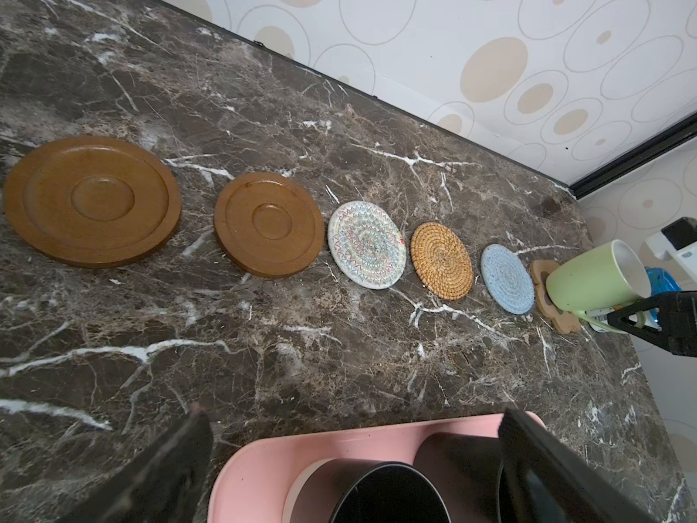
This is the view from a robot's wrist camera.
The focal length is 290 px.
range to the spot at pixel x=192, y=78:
33 cm
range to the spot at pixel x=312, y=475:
21 cm
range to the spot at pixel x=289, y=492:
23 cm
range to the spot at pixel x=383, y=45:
44 cm
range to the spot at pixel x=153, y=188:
26 cm
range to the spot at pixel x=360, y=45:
44 cm
